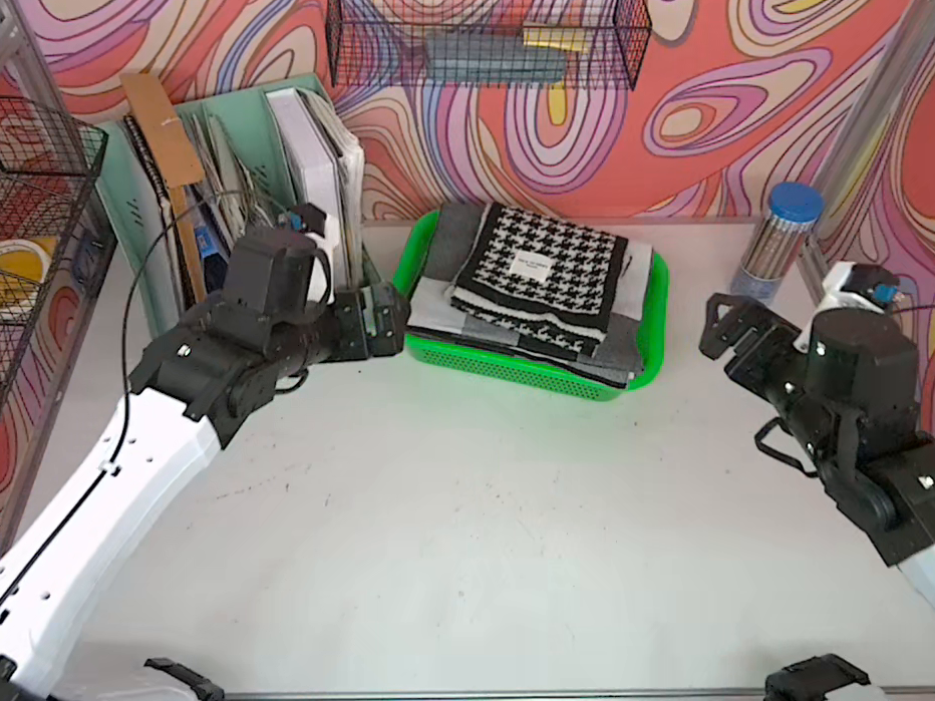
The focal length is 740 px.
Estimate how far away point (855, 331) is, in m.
0.527
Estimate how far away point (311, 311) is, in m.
0.647
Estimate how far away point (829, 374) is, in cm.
53.4
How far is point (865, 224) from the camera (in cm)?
112.7
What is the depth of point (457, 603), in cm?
85.2
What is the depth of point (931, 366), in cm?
98.1
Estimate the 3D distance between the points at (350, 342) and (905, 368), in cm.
42.9
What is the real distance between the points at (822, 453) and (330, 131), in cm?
68.4
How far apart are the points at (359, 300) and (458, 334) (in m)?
0.310
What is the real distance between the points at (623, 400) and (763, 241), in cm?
29.6
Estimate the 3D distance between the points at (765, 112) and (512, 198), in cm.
40.5
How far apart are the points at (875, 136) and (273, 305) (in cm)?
98.2
